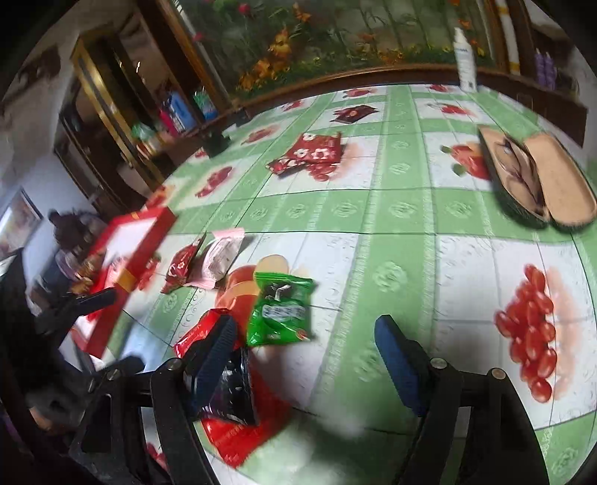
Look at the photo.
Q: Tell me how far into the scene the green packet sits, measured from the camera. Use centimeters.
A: 14.4 centimetres
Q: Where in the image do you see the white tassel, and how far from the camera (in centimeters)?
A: There isn't a white tassel in this view.
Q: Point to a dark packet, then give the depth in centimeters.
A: (231, 391), 9.9 centimetres
